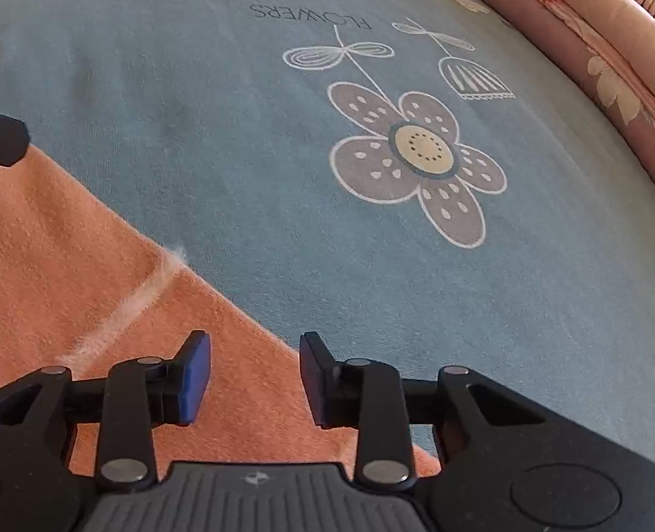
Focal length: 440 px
Input: Which is at a greater distance from the camera, the point at (538, 129) or the point at (113, 444)? Reply in plain English.
Output: Depth comparison of the point at (538, 129) and the point at (113, 444): the farther is the point at (538, 129).
Input: Which is at a greater distance from the camera, the point at (560, 481) or the point at (615, 354)? Reply in plain English.
Output: Depth comparison of the point at (560, 481) and the point at (615, 354): the farther is the point at (615, 354).
Input: Which is at a greater distance from the camera, the point at (535, 255) or the point at (258, 280)? Reply in plain English.
Output: Depth comparison of the point at (535, 255) and the point at (258, 280): the farther is the point at (535, 255).
Input: Say the depth of the point at (180, 97). Use inches. Reply in plain English.
Output: In this image, the depth of the point at (180, 97) is roughly 13.1 inches.
